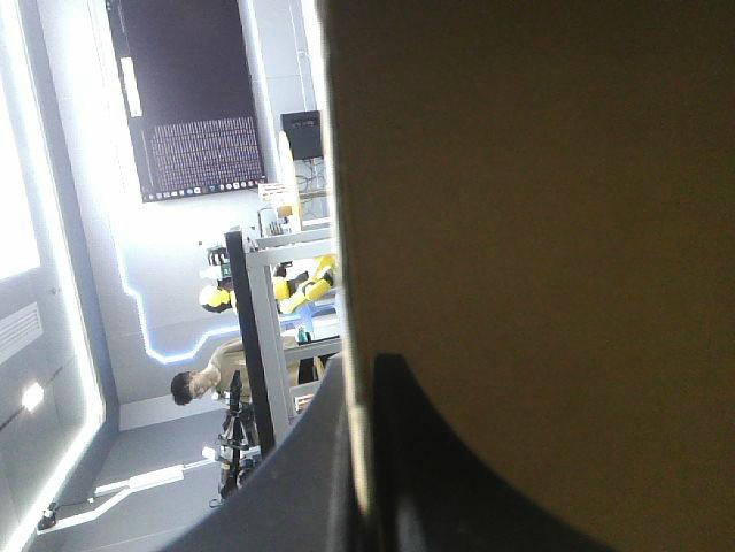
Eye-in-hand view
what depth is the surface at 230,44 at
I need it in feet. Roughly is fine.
15 ft.
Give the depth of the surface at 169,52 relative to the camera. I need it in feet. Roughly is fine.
14 ft.
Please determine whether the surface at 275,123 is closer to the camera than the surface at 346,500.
No.
